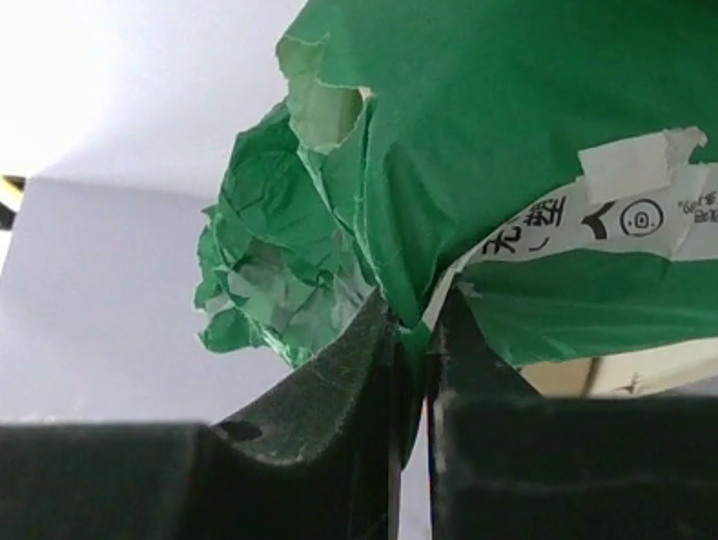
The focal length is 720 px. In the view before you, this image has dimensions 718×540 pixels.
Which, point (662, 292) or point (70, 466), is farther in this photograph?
point (662, 292)

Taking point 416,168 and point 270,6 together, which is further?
point 270,6

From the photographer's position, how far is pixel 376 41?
0.124 metres

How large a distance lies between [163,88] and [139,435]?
62.1cm

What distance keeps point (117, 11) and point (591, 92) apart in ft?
1.562

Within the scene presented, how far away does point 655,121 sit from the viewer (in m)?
0.120

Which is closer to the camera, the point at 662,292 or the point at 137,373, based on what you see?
the point at 662,292

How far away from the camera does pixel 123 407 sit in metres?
0.835

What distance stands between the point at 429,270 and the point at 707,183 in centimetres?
5.4

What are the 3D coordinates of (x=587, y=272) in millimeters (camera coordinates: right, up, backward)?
(44, -1, -134)

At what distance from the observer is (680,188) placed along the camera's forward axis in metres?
0.124

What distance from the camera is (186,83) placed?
602 millimetres

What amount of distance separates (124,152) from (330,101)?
69.2cm

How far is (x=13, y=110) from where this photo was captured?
708mm

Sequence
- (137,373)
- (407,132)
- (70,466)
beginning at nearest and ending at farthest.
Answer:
(70,466) → (407,132) → (137,373)

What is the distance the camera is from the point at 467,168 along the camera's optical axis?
11.7 cm

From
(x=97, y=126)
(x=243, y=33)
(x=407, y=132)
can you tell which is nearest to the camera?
(x=407, y=132)

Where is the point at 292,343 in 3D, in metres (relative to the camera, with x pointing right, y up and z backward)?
(-0.014, -0.016, -0.162)

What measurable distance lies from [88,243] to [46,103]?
0.219m

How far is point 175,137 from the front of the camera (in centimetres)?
71.4

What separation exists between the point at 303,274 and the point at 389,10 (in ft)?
0.200

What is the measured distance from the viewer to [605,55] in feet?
0.395

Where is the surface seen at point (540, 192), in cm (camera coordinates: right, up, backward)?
(3.1, 1.3, -11.9)
